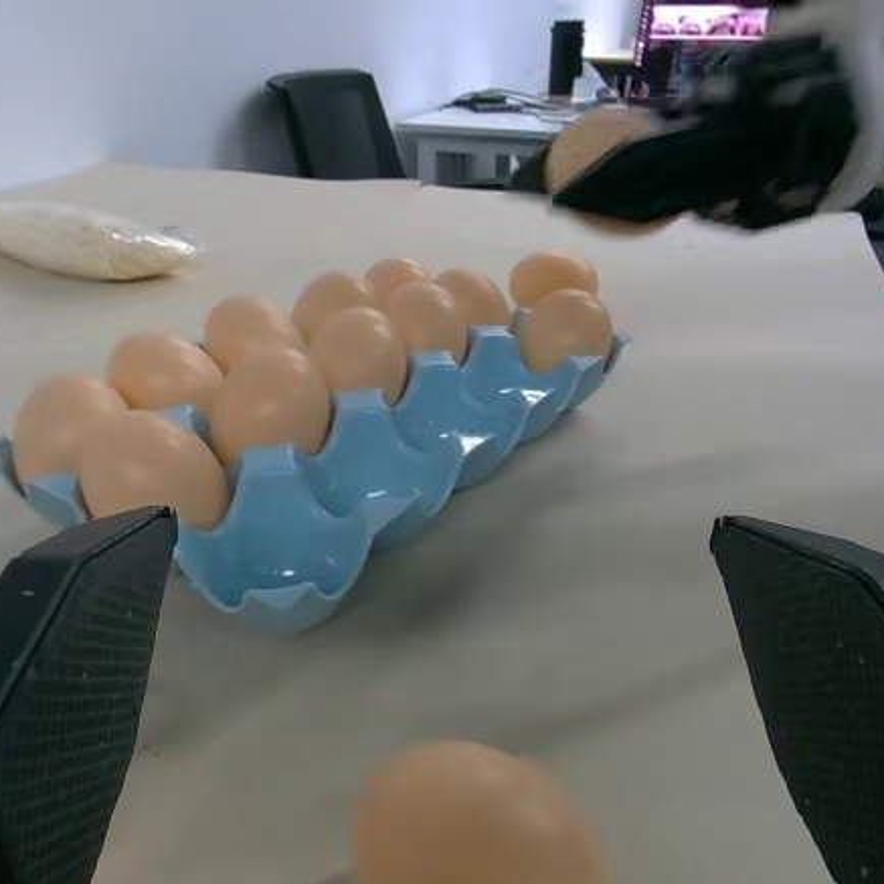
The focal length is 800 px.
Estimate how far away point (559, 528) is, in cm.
27.6
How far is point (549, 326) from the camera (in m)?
0.336
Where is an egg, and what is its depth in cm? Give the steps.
Position in the image: (478, 858)
Edges: (355, 856), (601, 856)
Size in pixels = 601 - 355 = 246 px
True size ~ 4.3 cm
Distance from the camera = focal length * true size / size in pixels = 800 * 4.3 / 246 = 14.0 cm
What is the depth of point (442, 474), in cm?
25.7
